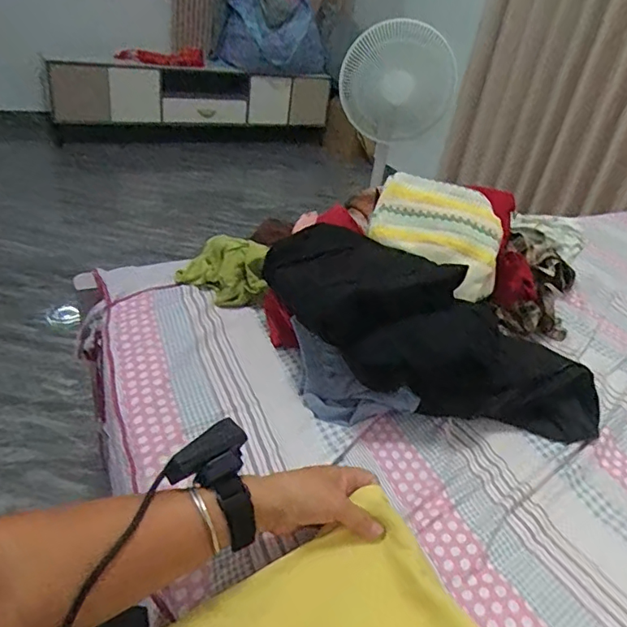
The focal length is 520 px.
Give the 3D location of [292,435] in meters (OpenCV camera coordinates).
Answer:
(-0.025, 0.145, 0.620)

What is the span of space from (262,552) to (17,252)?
5.206ft

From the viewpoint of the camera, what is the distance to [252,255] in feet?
2.612

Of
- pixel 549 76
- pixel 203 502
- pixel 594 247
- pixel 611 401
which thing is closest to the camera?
pixel 203 502

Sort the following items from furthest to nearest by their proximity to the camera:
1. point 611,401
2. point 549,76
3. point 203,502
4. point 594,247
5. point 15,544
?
point 549,76, point 594,247, point 611,401, point 203,502, point 15,544

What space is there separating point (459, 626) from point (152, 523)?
0.263 metres

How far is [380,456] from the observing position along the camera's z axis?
609 mm

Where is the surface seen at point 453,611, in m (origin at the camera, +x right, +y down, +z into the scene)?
(0.117, 0.248, 0.435)

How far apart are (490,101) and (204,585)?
2.355m

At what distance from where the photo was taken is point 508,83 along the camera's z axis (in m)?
2.222

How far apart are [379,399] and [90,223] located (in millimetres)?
1881

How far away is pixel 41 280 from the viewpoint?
1625 millimetres

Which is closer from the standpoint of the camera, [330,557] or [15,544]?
[15,544]

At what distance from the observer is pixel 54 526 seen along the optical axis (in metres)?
0.351

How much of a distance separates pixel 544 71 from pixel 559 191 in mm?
468

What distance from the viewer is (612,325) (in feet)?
3.096

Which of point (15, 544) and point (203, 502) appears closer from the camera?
point (15, 544)

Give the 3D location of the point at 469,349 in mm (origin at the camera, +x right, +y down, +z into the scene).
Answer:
(194, 45, 650)

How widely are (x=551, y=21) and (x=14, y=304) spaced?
6.873 feet

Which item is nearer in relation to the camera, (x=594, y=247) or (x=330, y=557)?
(x=330, y=557)

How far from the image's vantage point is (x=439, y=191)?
0.797 meters

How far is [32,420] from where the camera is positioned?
1.181 meters

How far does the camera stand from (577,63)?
6.366 feet
